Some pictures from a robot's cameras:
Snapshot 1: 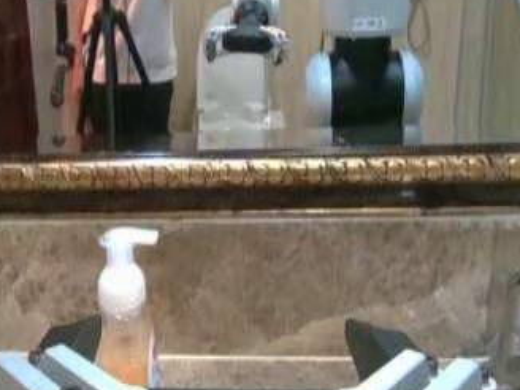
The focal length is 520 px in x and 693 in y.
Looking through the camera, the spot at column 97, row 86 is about 172.0 centimetres away.
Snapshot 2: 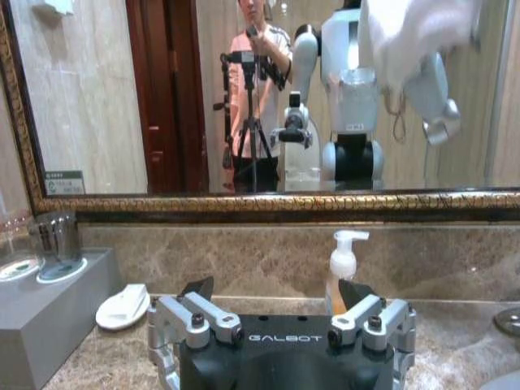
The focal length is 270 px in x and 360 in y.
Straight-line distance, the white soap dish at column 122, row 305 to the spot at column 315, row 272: 41.7 centimetres.
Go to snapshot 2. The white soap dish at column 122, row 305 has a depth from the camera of 56.0 centimetres.
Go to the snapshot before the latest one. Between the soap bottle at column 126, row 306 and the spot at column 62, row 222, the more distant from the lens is the spot at column 62, row 222.
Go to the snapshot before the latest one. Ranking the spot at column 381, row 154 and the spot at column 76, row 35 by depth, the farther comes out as the spot at column 76, row 35.
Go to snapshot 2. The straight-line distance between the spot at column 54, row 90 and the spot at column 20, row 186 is 28.4 centimetres.
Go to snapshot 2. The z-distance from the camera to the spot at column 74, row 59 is 85.2 centimetres.
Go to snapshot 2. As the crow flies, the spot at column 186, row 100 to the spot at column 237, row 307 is 126.2 centimetres.
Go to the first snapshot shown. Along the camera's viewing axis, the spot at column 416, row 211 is 57.2 centimetres out.
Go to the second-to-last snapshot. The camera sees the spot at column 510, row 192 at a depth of 56.9 centimetres.
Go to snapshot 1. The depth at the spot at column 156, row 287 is 58.4 centimetres.
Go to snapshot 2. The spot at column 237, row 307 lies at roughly 58.1 centimetres from the camera.
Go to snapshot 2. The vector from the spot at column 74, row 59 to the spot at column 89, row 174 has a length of 28.3 centimetres.
